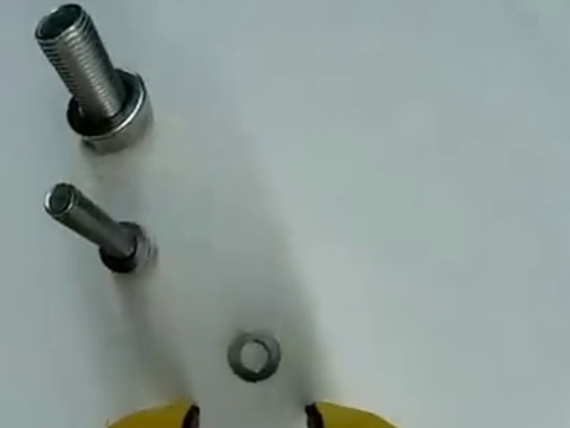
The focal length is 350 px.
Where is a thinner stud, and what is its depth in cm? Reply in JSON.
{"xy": [96, 225], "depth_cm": 9.1}
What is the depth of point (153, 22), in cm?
16.8
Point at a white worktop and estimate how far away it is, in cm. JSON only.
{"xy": [451, 151], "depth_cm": 14.6}
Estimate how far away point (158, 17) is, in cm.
16.9
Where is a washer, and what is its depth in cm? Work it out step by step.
Position in the image: (255, 354)
Edge pixels: (227, 356), (280, 356)
Size in pixels = 280 - 227 = 53 px
Actual size ≈ 2.0 cm
Distance = focal length · actual size / size in pixels = 350 · 2.0 / 53 = 13.2 cm
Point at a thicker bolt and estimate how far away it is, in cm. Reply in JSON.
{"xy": [88, 76], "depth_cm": 10.5}
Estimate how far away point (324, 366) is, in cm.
12.8
